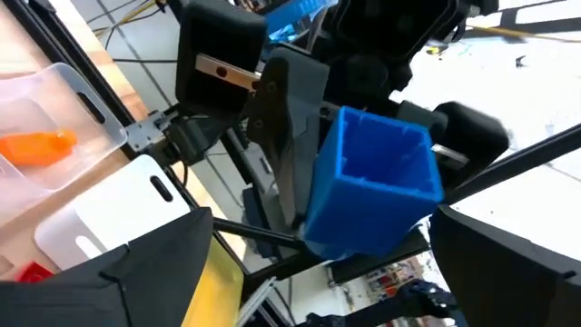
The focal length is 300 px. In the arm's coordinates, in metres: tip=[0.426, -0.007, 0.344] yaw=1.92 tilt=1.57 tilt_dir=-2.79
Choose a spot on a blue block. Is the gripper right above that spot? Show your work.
Blue block: at (378, 191)
Where the gripper would land: (320, 217)
Error right in the image ≈ -0.011 m, ignoring height (the point only appears right of the landing spot because of the viewpoint)
Error up in the image ≈ -0.022 m, ignoring height (the point only appears above the landing spot because of the viewpoint)
Image right, in the arm's axes = (cos(yaw), sin(yaw)) = (cos(1.92), sin(1.92)) = (-0.342, 0.940)
Image up, in the arm's axes = (-sin(yaw), cos(yaw)) = (-0.940, -0.342)
Move = error right × image right + error up × image up = -0.011 × (-0.342, 0.940) + (-0.022) × (-0.940, -0.342) = (0.024, -0.003) m
Target = tip + move = (0.426, -0.007) + (0.024, -0.003) = (0.450, -0.010) m
Length of the move = √(0.024² + (-0.003)²) = 0.024 m
Lined up (within 0.02 m)? 0.024 ≥ 0.02, so no
